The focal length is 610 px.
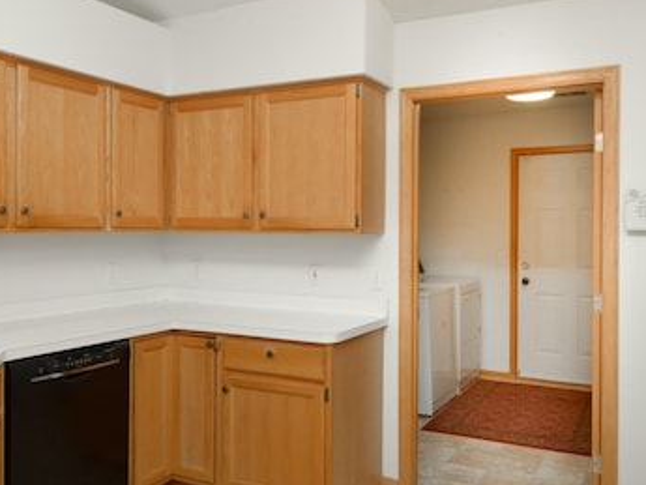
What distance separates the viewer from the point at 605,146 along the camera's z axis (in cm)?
280

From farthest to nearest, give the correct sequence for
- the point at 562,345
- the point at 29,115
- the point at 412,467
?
1. the point at 562,345
2. the point at 412,467
3. the point at 29,115

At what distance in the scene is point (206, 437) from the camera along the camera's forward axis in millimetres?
3038

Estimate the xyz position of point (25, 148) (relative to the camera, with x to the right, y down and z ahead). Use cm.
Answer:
(-132, -42, 274)

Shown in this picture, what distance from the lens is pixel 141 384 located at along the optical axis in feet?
9.64

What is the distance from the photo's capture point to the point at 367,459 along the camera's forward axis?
314 cm

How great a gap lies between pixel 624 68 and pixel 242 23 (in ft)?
6.18

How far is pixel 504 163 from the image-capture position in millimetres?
5460

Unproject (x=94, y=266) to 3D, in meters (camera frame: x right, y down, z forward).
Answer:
(-1.28, 0.13, 3.47)

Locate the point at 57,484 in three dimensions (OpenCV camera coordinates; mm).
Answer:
(-1083, 982, 2548)

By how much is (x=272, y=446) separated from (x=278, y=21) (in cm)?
209

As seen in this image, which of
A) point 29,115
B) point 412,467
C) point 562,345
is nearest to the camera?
point 29,115

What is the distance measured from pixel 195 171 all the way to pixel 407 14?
141cm

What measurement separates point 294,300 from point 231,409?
763 mm

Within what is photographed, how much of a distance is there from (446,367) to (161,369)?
8.01 feet

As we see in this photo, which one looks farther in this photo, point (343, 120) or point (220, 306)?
point (220, 306)

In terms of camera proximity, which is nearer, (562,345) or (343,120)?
(343,120)

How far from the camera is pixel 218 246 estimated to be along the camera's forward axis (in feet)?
12.3

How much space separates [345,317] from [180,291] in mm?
1178

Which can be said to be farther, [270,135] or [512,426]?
[512,426]

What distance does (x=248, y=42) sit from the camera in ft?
10.5

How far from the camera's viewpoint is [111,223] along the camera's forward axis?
3.16 m

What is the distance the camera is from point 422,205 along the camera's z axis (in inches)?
231
